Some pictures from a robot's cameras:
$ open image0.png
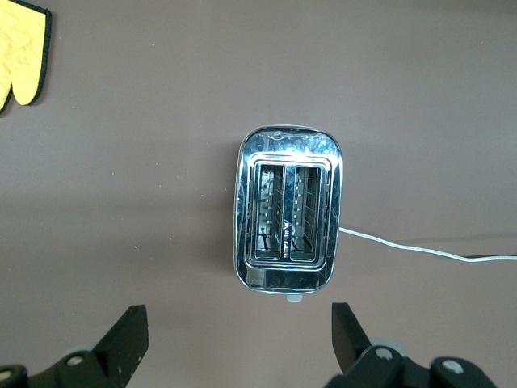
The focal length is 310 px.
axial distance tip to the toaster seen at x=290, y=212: 301 mm
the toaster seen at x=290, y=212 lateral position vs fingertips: 58 mm to the right
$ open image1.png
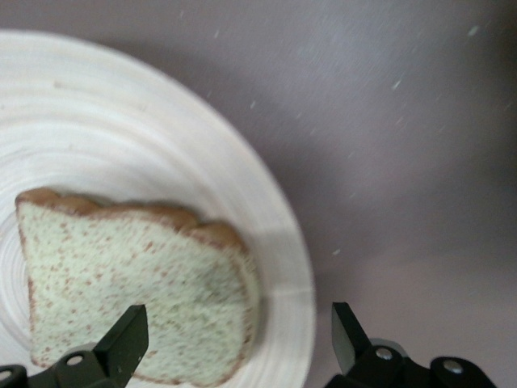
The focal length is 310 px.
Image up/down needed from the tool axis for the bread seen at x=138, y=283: up
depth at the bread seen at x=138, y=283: 172 mm
